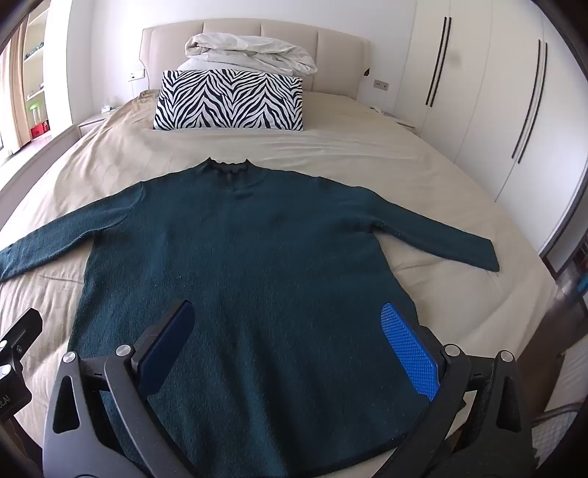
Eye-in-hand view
Operator: Which is closer to the camera if you compare the surface at (198, 420) and the surface at (244, 187)?
Robot: The surface at (198, 420)
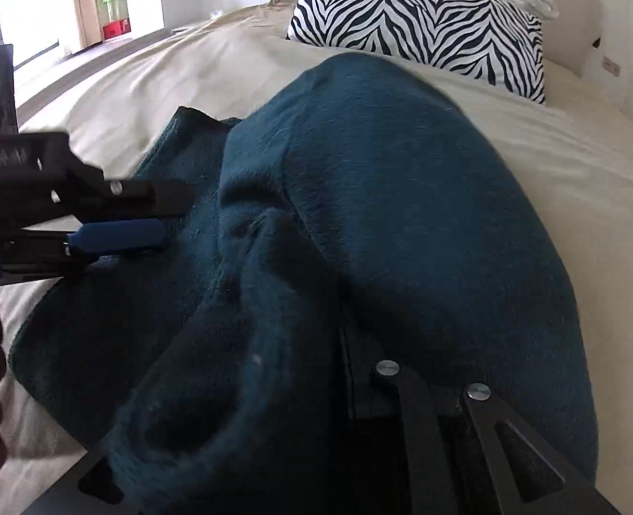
Operator: Which is closer to the camera if you compare the surface at (237, 24) and the surface at (557, 169)?
Robot: The surface at (557, 169)
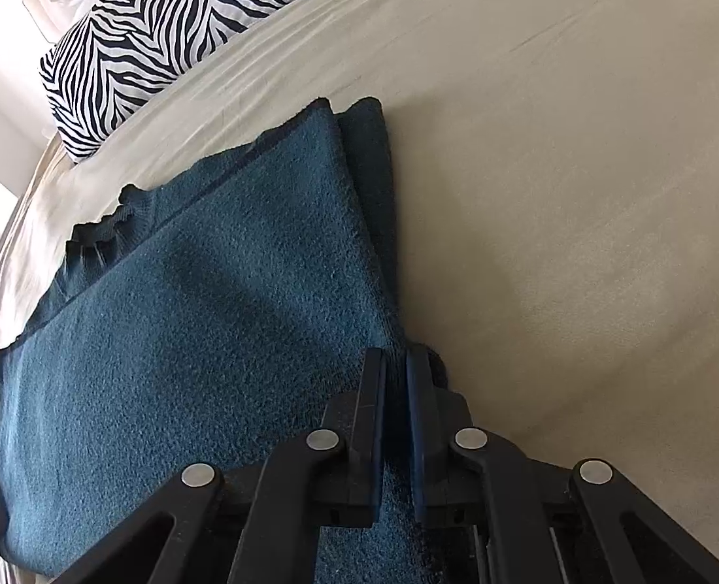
Operator: Which is closer to the camera if you compare the surface at (552, 301) and the surface at (333, 249)?
Robot: The surface at (552, 301)
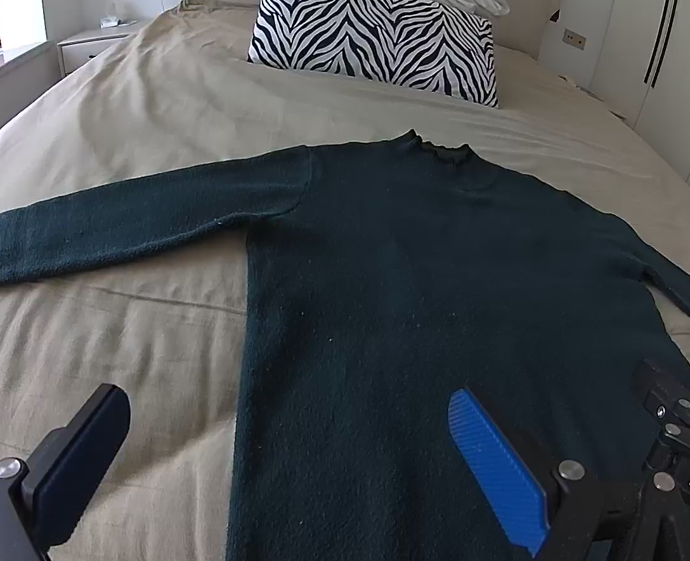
Operator: Which is closer to the camera if you compare the surface at (196, 192) and the surface at (169, 1)?
Robot: The surface at (196, 192)
